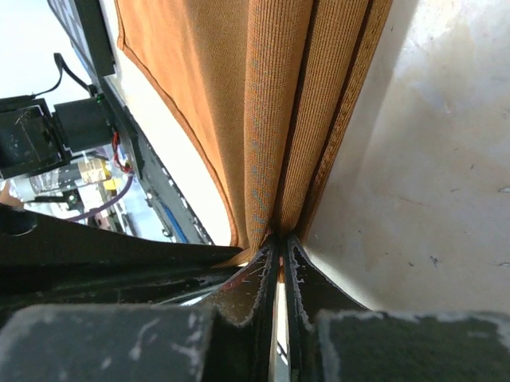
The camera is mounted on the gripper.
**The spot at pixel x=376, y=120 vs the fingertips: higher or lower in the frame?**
The spot at pixel x=376, y=120 is higher in the frame.

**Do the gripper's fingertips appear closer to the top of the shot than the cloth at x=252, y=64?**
No.

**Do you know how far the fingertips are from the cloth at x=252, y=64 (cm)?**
Close to 7.6 cm.

